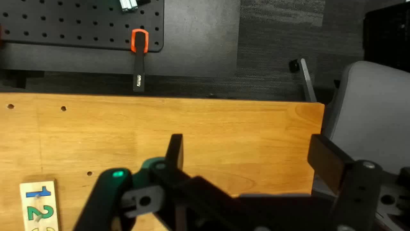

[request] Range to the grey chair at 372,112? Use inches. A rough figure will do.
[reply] 27
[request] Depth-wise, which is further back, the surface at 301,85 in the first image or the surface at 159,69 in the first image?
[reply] surface at 301,85 in the first image
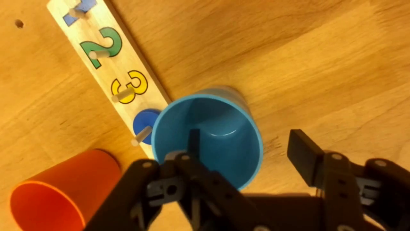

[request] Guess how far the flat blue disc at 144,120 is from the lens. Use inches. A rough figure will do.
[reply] 9
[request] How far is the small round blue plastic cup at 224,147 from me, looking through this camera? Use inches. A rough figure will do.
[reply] 9
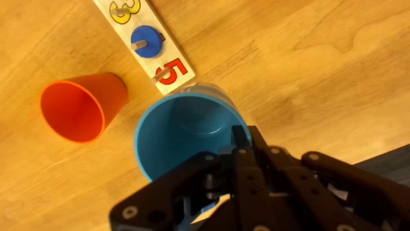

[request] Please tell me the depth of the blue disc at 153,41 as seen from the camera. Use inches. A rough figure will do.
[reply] 11
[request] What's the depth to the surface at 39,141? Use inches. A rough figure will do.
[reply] 16
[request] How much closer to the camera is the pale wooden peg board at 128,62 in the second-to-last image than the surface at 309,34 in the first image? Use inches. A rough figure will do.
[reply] 44
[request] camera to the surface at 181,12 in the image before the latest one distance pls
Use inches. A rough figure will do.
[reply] 8
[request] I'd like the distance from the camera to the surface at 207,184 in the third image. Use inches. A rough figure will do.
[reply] 5
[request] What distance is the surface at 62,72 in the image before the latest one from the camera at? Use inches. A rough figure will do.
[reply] 10
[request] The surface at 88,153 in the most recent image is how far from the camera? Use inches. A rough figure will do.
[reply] 16
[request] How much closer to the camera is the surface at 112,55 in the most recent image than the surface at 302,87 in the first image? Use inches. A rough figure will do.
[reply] 43
